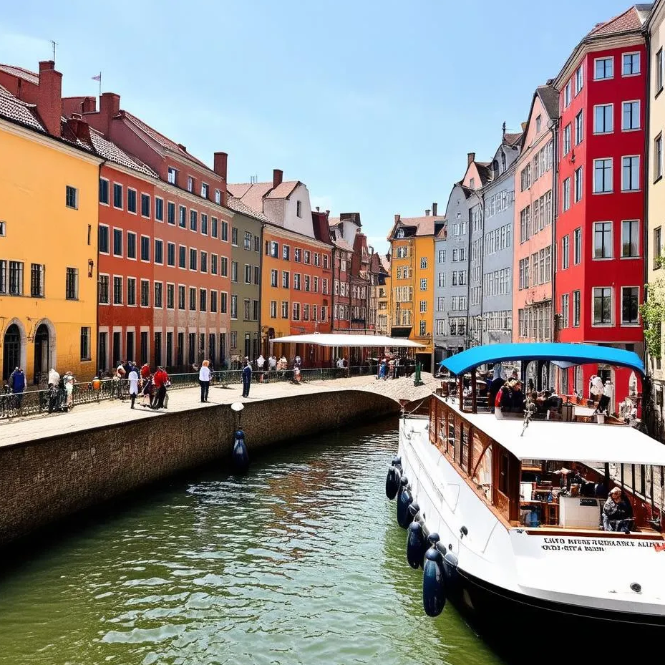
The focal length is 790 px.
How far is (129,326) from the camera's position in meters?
44.2

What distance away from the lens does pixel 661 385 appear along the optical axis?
2757 centimetres

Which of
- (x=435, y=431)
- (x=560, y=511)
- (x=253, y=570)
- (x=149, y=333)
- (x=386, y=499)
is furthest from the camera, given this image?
(x=149, y=333)

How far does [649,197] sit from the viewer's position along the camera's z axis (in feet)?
102

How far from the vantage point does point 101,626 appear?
1376 cm

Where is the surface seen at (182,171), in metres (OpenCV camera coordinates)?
(-9.61, -10.29, 50.41)

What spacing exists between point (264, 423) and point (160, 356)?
16236 mm

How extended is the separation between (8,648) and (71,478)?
7447 mm

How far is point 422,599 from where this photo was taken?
48.3ft

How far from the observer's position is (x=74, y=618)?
14.1 metres

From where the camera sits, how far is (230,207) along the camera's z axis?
191 ft

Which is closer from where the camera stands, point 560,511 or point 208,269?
point 560,511

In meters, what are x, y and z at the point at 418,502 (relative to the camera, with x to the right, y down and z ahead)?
(2.14, 4.23, 19.56)

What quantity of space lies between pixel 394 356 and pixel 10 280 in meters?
39.6

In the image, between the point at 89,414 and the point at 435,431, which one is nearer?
the point at 435,431

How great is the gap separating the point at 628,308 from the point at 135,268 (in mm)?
26536

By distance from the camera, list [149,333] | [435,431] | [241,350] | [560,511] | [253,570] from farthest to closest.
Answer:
[241,350]
[149,333]
[435,431]
[253,570]
[560,511]

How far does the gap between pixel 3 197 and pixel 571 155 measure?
992 inches

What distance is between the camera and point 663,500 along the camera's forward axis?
13.2 metres

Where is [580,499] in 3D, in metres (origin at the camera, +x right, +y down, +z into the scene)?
(3.94, 2.64, 12.40)

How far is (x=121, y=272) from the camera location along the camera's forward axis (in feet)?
142

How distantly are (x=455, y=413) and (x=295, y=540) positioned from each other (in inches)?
214

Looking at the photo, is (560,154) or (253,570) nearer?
(253,570)
